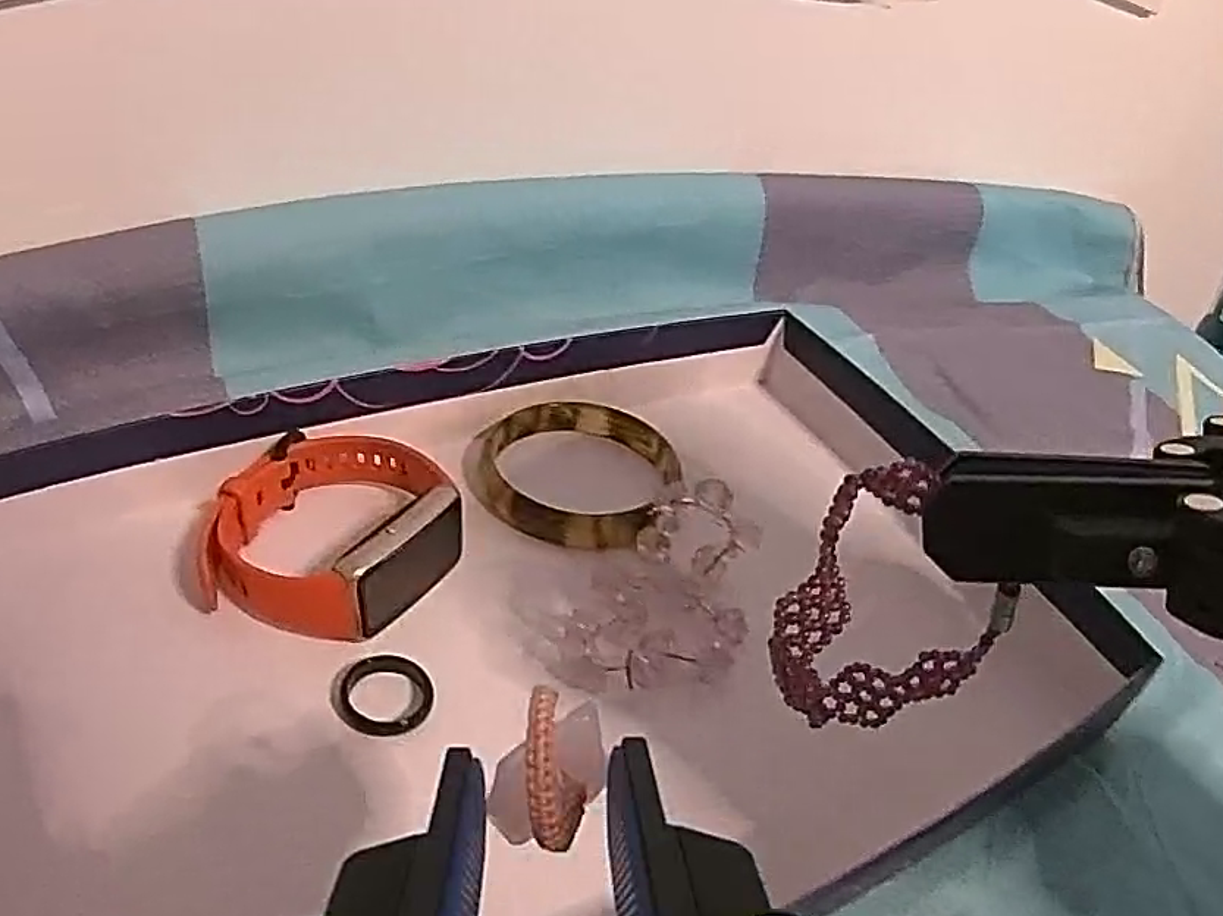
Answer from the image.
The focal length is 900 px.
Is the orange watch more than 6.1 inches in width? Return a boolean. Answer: false
